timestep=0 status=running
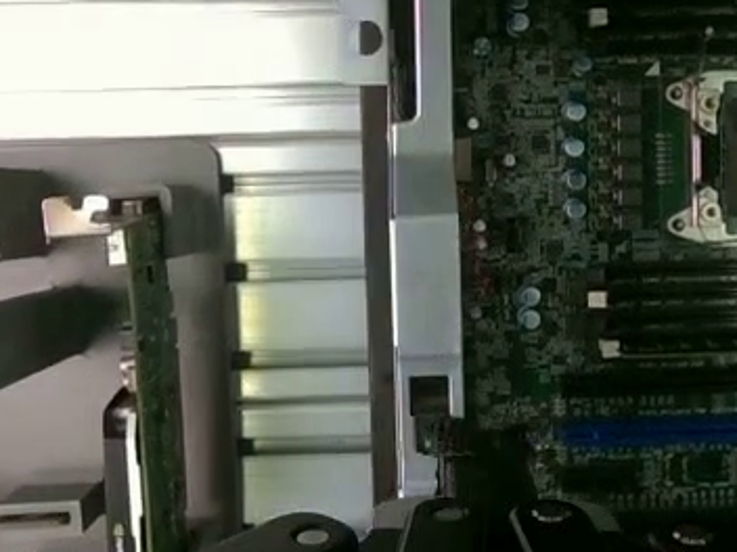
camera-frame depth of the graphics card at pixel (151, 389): 31.3cm
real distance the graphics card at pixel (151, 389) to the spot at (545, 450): 16.6cm
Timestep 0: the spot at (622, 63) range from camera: 33.8cm
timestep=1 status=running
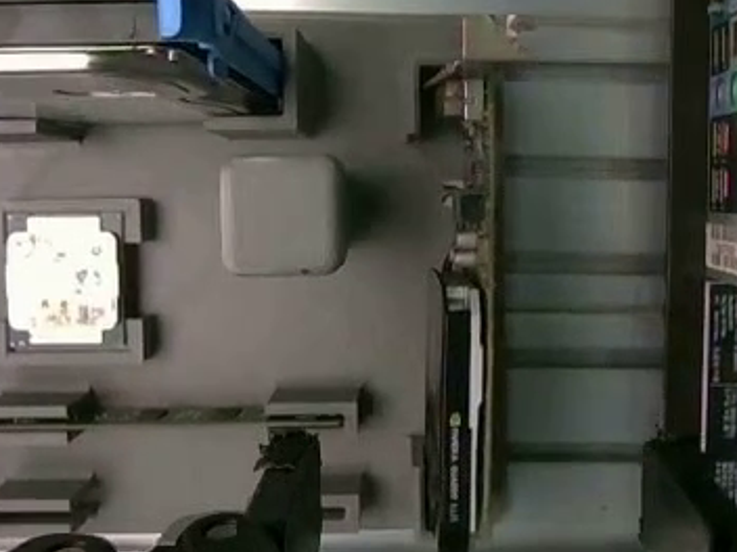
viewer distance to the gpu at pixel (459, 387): 26.4cm
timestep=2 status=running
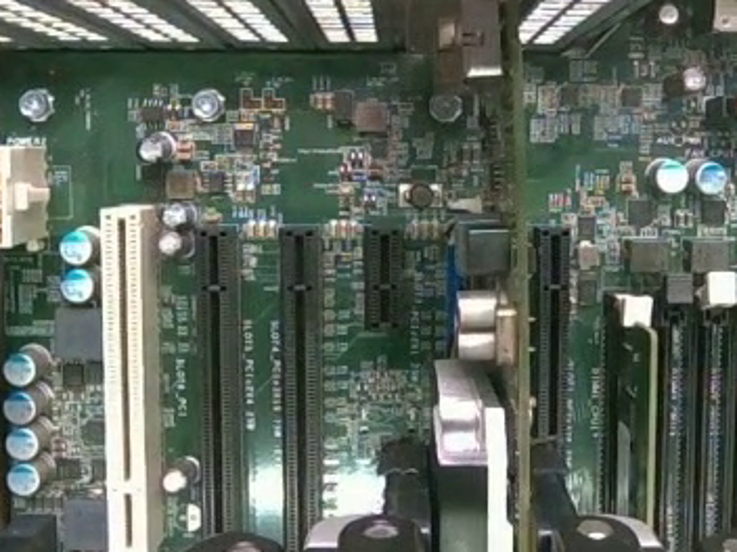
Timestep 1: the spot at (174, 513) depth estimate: 35.3cm
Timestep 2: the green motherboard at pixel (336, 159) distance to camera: 20.5cm
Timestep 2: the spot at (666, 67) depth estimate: 19.9cm
